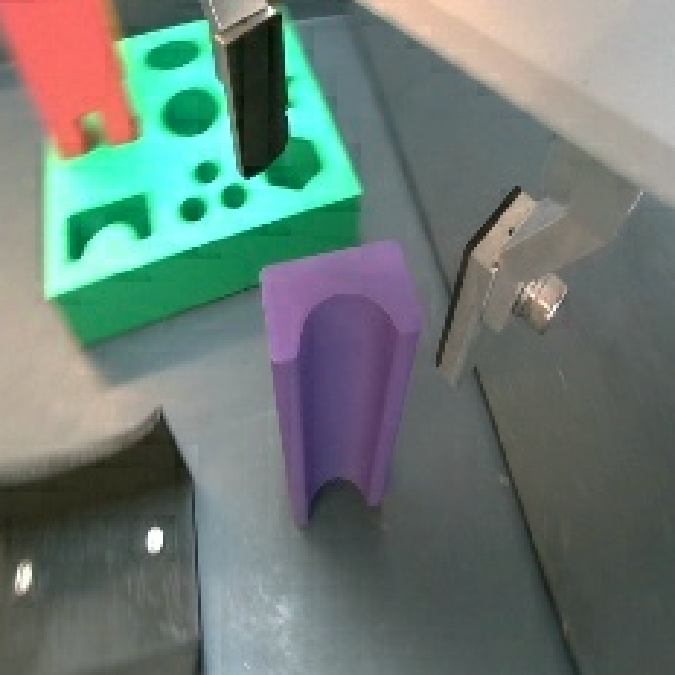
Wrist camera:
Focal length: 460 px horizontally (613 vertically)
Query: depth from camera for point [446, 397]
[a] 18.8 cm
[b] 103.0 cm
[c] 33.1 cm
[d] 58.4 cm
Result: c
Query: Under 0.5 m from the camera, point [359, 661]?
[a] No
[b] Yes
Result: b
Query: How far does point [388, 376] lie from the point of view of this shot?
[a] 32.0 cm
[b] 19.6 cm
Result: b
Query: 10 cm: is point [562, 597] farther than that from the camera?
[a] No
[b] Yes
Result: b
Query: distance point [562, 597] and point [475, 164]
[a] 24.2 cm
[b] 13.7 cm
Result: a
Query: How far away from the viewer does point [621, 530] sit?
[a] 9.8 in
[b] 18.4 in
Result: a
